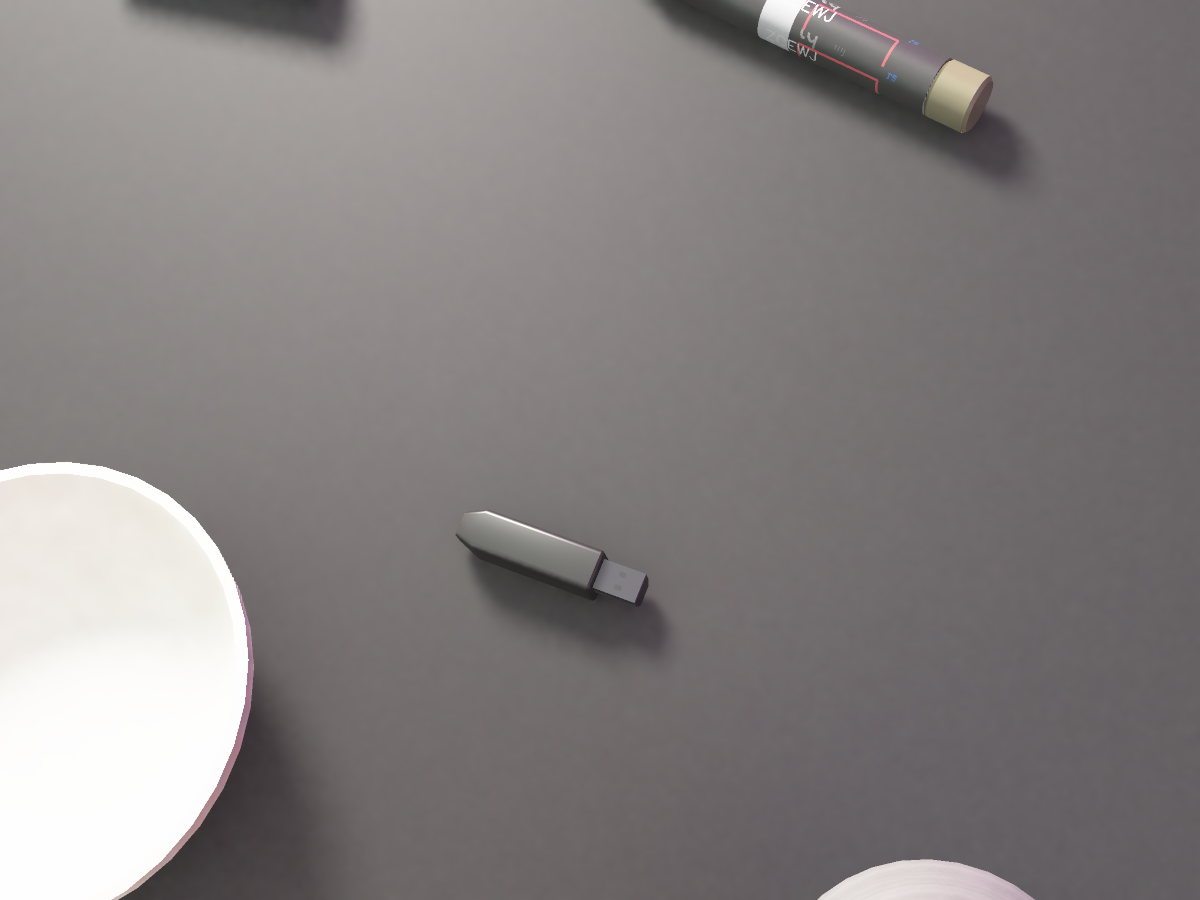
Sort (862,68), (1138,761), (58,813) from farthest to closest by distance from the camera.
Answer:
(862,68), (58,813), (1138,761)

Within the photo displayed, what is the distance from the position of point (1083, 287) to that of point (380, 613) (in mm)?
205

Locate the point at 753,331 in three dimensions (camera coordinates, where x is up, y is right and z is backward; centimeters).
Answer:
(3.2, 4.2, -41.4)

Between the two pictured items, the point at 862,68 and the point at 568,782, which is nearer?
the point at 568,782

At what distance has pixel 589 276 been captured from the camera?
42.7 centimetres

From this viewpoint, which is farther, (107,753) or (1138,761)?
(107,753)

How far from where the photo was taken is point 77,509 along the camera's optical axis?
15.85 inches

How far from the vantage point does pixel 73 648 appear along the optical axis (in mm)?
407

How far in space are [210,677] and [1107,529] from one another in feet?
0.76

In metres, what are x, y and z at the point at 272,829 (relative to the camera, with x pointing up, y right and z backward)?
(-0.096, -0.083, -0.387)

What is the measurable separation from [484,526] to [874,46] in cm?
17.0

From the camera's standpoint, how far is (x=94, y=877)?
37.4cm

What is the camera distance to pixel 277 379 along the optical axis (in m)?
0.43

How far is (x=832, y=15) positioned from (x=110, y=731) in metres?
0.28

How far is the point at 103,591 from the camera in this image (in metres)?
0.41

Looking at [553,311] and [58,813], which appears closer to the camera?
[58,813]

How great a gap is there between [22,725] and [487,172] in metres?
0.20

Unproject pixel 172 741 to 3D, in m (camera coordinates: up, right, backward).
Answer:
(-0.075, -0.110, -0.394)

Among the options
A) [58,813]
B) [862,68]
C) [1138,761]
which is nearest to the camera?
[1138,761]

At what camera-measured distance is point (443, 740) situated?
0.39 meters

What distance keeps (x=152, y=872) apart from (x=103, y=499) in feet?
0.32

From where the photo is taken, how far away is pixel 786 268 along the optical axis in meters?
0.42

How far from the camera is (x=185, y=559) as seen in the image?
15.60 inches
